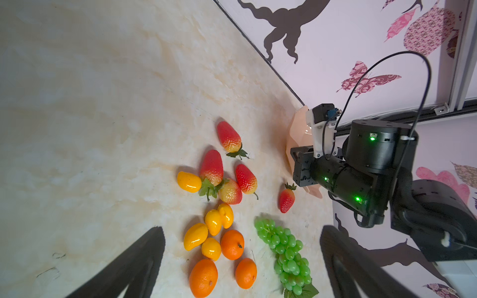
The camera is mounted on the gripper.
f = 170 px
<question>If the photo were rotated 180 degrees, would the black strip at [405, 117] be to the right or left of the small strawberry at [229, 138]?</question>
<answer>Left.</answer>
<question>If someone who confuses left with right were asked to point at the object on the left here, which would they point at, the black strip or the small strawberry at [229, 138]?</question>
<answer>The black strip.</answer>
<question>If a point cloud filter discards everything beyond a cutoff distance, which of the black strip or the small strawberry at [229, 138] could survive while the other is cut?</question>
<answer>The small strawberry.</answer>
